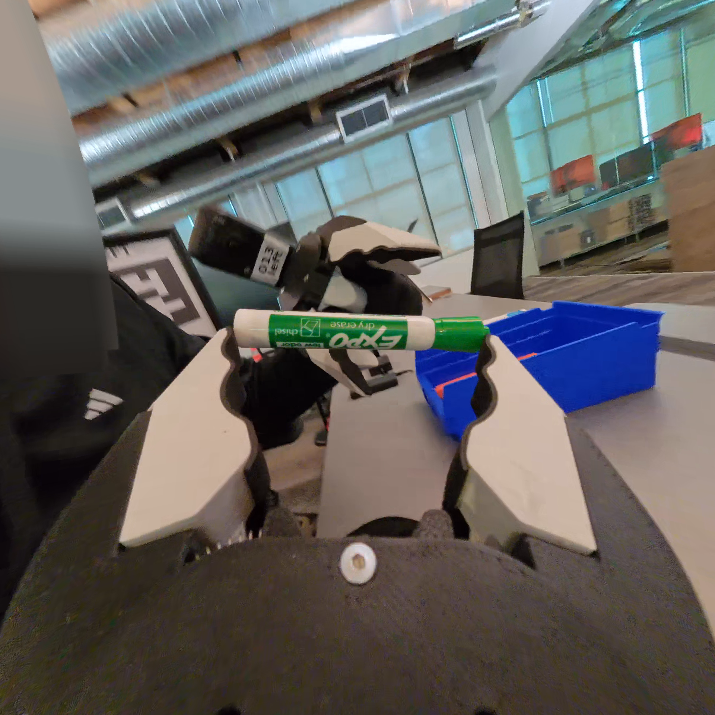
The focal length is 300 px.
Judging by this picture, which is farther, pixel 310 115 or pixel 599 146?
pixel 599 146

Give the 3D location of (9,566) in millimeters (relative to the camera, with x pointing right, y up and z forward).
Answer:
(-219, -132, 189)

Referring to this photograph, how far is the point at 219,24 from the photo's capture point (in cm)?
204.9

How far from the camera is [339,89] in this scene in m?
3.608

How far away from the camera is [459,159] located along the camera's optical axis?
4898 millimetres

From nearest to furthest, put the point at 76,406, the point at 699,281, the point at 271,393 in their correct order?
the point at 76,406, the point at 271,393, the point at 699,281

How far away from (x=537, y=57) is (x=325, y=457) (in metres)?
4.856

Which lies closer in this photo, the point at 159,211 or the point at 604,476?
the point at 604,476

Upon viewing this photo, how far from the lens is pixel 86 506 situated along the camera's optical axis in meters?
0.061

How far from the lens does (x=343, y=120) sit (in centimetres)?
390.9

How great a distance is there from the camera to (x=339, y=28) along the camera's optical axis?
2.566 metres

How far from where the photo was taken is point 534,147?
4516mm

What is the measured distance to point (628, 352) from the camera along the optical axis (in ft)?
1.243

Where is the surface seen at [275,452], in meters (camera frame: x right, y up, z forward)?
(-0.619, -0.714, 2.252)

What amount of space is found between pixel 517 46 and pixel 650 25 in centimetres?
200.5

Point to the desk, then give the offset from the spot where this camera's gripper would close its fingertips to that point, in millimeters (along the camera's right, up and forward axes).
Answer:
(638, 445), offset (302, -109, 170)

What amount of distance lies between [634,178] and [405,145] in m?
3.334

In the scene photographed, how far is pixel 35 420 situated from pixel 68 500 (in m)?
0.066
